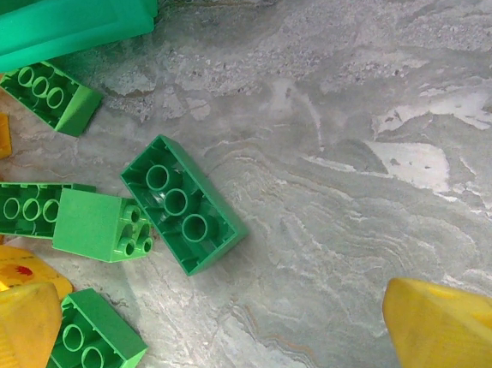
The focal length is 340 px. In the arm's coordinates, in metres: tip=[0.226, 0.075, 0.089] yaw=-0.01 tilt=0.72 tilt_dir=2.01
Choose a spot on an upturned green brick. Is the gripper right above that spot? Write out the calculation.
Upturned green brick: pixel (183, 204)
Going straight down, the gripper lands at: (277, 270)
Error right in the picture ≈ -0.044 m
Error up in the picture ≈ 0.034 m
Picture right, in the arm's axes = (cos(yaw), sin(yaw)) = (cos(-0.01), sin(-0.01)) = (1.000, -0.010)
Picture up, in the arm's axes = (-sin(yaw), cos(yaw)) = (0.010, 1.000)
Move = error right * picture right + error up * picture up = -0.044 * (1.000, -0.010) + 0.034 * (0.010, 1.000) = (-0.044, 0.034) m
Goal = tip + move = (0.226, 0.075) + (-0.044, 0.034) = (0.182, 0.109) m
Length of the move = sqrt((-0.044)^2 + 0.034^2) = 0.056 m
Lined up (within 0.02 m)? 0.056 >= 0.02, so no
